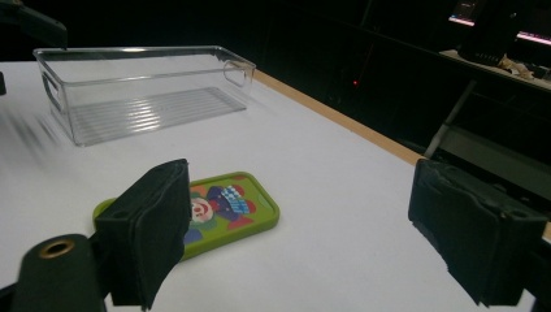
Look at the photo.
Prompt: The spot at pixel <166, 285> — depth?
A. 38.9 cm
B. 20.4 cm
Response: B.

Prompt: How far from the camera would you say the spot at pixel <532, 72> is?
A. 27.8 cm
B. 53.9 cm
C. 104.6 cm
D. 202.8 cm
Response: C.

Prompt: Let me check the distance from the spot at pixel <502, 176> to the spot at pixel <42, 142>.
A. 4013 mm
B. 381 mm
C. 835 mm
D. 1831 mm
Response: D.

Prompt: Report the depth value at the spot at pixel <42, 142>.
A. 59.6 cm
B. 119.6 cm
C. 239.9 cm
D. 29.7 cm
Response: D.

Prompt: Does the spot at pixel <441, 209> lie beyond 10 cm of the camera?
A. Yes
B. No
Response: B.

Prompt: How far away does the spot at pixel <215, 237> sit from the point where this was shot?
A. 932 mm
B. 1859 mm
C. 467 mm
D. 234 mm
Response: D.

